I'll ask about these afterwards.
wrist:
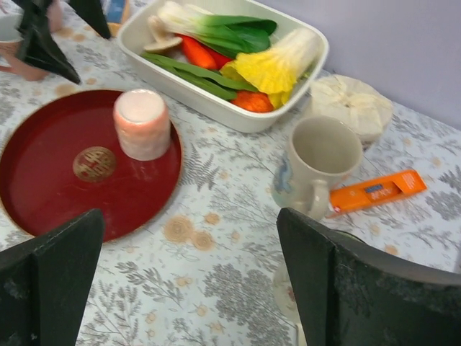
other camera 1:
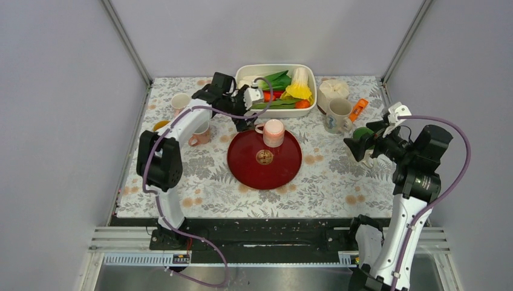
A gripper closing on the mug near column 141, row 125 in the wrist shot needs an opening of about 8 centimetres.
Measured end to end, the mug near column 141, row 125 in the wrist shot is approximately 12 centimetres.
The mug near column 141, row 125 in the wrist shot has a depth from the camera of 46 centimetres.
